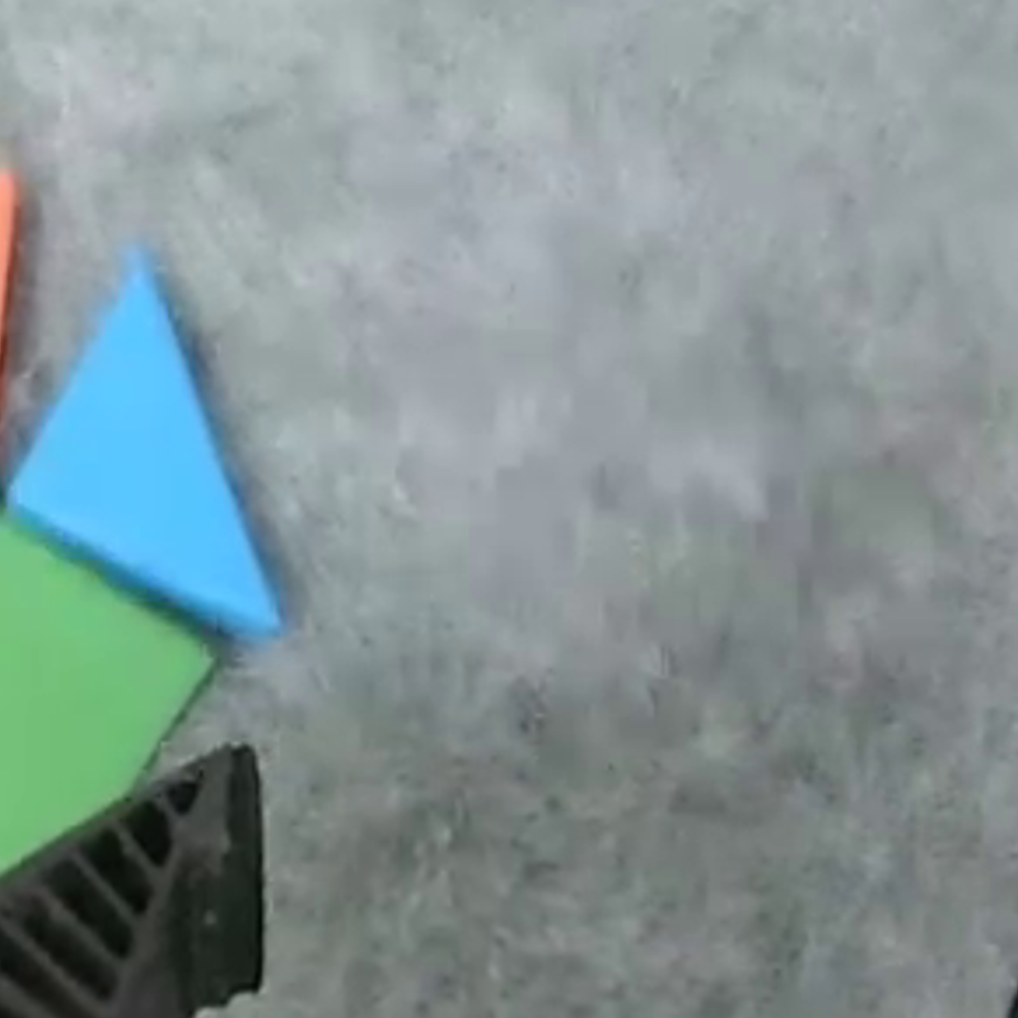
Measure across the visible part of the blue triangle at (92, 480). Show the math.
Real size ≈ 2.4 cm
Edges: (12, 509), (214, 439)
Apparent size = √((214 - 12)² + (509 - 439)²) = 214 px
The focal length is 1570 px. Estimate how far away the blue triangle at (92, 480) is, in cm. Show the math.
Distance = focal length × real size / apparent size = 1570 × 2.4 / 214 = 17.6 cm
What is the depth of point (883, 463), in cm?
20.2
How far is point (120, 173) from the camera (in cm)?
19.6
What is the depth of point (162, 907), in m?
0.11
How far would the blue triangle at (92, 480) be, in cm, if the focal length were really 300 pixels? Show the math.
Distance = focal length × real size / apparent size = 300 × 2.4 / 214 = 3.4 cm
